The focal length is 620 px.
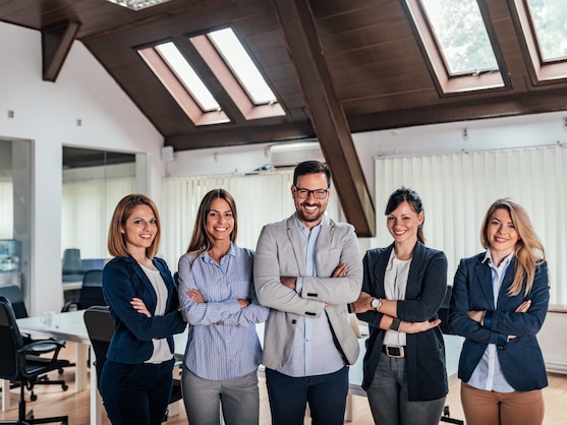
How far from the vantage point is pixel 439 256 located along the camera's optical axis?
2538 millimetres

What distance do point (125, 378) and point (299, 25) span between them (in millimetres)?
4073

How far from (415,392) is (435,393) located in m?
0.08

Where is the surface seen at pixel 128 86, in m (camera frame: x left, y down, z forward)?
(2.05, -1.66, 8.18)

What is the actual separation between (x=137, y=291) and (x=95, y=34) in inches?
222

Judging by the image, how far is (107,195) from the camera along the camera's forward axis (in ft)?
26.8

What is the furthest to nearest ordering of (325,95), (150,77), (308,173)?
(150,77) > (325,95) > (308,173)

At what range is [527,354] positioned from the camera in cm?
250

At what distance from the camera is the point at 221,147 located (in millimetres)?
8347

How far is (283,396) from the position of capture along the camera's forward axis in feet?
7.97

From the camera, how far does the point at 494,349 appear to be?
252 centimetres

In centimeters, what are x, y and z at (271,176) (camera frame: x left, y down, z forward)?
(15, -46, 782)

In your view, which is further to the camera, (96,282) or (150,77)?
(150,77)

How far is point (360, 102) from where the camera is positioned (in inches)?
271

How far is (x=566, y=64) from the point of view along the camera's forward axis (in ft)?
18.7

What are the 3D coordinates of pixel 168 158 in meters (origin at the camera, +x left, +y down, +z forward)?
(1.62, -0.77, 8.70)

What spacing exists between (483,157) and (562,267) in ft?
4.24

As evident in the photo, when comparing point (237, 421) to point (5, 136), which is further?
point (5, 136)

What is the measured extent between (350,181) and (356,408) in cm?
256

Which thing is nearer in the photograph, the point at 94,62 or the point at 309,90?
the point at 309,90

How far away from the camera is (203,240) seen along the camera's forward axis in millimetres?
2636

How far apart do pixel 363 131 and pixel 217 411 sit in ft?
16.5

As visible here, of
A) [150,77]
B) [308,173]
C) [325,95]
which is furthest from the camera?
[150,77]
